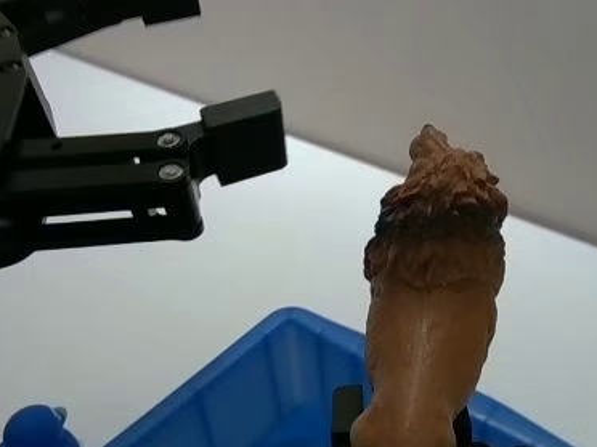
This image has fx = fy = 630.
- Can you tell how far the lion doll at pixel (430, 324) is from the camera? Roughly is fine.
- The image puts the lion doll at pixel (430, 324) at a depth of 145 mm.
- I'm checking: the point at (581, 53) further than 290 mm from the camera?
- Yes.
- what is distance of the point at (543, 28) to the camera
Roughly is fine.
- The distance from the camera to the point at (543, 28) comes out to 444 mm.
- Between the lion doll at pixel (430, 324) and the point at (193, 290), what's the distance? Roughly is fine.
- A string stretched from the lion doll at pixel (430, 324) to the point at (193, 290) would measure 356 mm.
- Range to the point at (411, 103)? Roughly is fine.
- In camera coordinates, the point at (411, 103) has a depth of 561 mm.
- Is the point at (586, 209) located more distant from the camera compared to the point at (36, 410)?
- Yes.
